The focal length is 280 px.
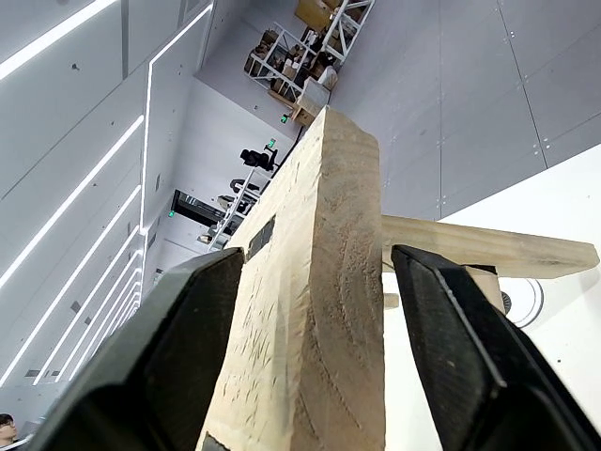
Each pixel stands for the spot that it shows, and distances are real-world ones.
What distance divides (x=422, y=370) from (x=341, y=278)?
0.112 feet

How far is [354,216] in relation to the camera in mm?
103

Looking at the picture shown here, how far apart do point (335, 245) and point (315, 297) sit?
20 mm

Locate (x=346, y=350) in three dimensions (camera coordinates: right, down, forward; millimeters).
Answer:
(10, 31, 79)

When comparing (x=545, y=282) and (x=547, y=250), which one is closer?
(x=547, y=250)

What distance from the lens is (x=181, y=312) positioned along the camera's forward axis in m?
0.062

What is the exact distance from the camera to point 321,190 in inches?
4.05

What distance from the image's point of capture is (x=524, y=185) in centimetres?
26.8

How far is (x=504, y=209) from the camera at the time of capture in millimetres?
275

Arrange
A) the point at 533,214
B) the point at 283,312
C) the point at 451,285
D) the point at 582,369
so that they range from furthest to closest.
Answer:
the point at 533,214 → the point at 582,369 → the point at 283,312 → the point at 451,285

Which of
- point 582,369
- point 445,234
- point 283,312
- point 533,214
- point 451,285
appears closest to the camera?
point 451,285

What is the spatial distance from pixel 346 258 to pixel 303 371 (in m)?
0.036

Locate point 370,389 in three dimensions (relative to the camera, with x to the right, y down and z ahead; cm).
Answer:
(1.6, 4.0, 7.7)

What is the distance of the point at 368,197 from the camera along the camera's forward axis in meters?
0.110

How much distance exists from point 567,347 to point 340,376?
0.209 m

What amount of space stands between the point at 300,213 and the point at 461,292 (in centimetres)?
6.0

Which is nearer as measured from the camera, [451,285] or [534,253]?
[451,285]

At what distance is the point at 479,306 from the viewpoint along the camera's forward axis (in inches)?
2.42

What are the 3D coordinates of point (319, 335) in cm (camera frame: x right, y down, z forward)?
(0.2, 2.6, 7.7)

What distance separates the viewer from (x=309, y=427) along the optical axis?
0.226 ft

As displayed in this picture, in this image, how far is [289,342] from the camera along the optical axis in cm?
7.9

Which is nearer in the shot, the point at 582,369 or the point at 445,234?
the point at 445,234

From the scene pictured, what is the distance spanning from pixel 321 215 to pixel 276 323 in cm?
3.8
